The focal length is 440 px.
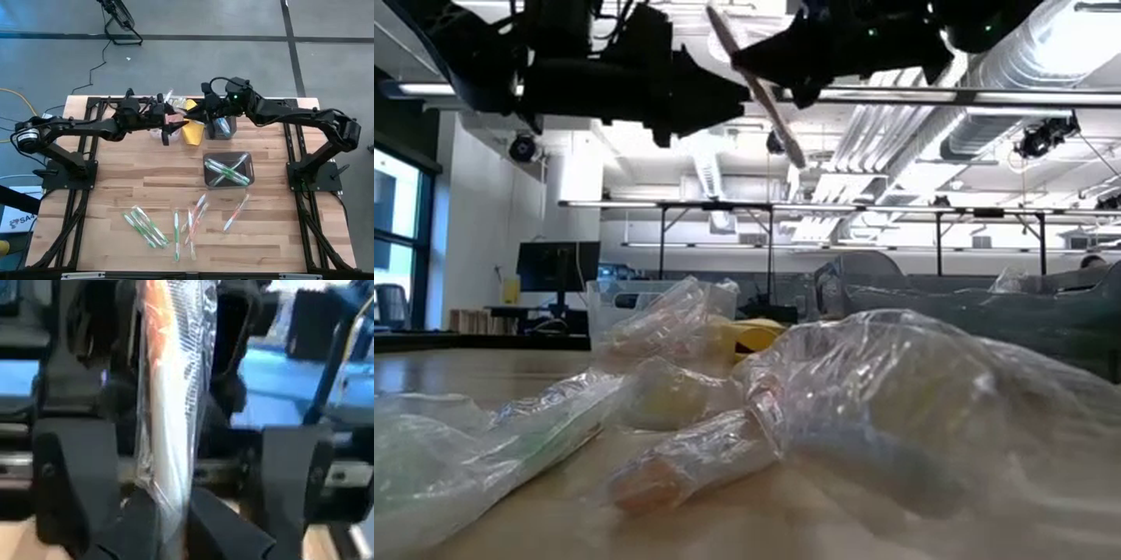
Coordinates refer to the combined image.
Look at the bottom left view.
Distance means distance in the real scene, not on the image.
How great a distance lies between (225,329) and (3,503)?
118 millimetres

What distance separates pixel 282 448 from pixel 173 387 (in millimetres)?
78

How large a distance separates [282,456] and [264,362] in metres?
3.78

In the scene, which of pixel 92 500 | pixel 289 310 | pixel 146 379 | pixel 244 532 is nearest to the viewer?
pixel 244 532

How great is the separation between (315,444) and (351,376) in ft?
11.66

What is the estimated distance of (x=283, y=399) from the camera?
325.8 cm

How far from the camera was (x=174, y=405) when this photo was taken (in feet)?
0.32

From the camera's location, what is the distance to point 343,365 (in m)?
2.66

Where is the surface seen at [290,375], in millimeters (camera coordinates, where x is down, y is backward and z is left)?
(-359, -3681, -818)

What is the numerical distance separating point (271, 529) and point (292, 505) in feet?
0.04

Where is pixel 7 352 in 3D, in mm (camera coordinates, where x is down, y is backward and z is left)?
(-132, -820, 351)

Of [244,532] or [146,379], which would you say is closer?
[244,532]

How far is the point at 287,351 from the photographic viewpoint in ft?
12.31

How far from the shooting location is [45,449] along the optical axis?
15.0 cm

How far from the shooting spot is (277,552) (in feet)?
0.24

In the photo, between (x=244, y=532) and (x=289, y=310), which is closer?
(x=244, y=532)

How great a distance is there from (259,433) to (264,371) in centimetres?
359.8

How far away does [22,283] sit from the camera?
105.7 cm

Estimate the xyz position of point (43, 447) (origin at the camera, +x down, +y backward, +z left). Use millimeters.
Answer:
(10, -149, 50)

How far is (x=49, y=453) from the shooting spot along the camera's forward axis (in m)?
0.15

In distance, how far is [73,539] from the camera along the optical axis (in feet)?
0.52

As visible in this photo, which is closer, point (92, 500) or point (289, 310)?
point (92, 500)

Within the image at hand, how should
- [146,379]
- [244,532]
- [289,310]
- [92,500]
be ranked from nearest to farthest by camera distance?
1. [244,532]
2. [146,379]
3. [92,500]
4. [289,310]
